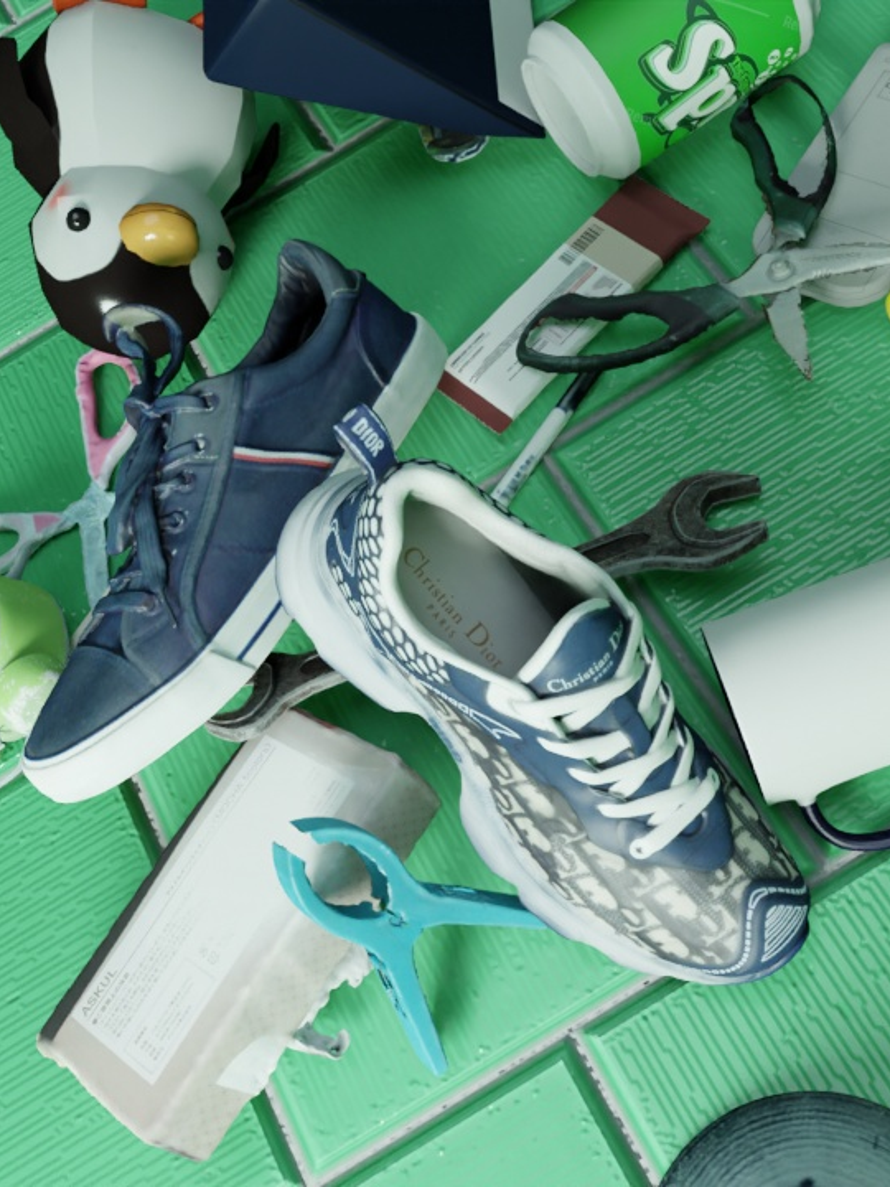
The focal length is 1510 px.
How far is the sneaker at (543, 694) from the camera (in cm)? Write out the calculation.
Opposite edges: (339, 423), (773, 972)
Physical size across the line of sight: about 26.6 cm
Size in the image = sqrt((773 - 339)^2 + (972 - 423)^2) = 700 px
Distance = focal length * physical size / size in the image = 1510 * 26.6 / 700 = 57.4 cm
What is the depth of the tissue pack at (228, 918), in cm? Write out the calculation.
Opposite edges: (391, 752), (130, 1131)
Physical size across the line of sight: about 19.7 cm
Size in the image = sqrt((391 - 130)^2 + (1131 - 752)^2) = 460 px
Distance = focal length * physical size / size in the image = 1510 * 19.7 / 460 = 64.7 cm
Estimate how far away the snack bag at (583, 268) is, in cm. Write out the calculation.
Opposite edges: (671, 197), (462, 408)
Physical size across the line of sight: about 15.2 cm
Size in the image = sqrt((671 - 462)^2 + (408 - 197)^2) = 297 px
Distance = focal length * physical size / size in the image = 1510 * 15.2 / 297 = 77.3 cm
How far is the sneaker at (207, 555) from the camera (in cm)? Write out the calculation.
Opposite edges: (359, 272), (37, 789)
Physical size across the line of sight: about 28.0 cm
Size in the image = sqrt((359 - 37)^2 + (789 - 272)^2) = 609 px
Distance = focal length * physical size / size in the image = 1510 * 28.0 / 609 = 69.4 cm
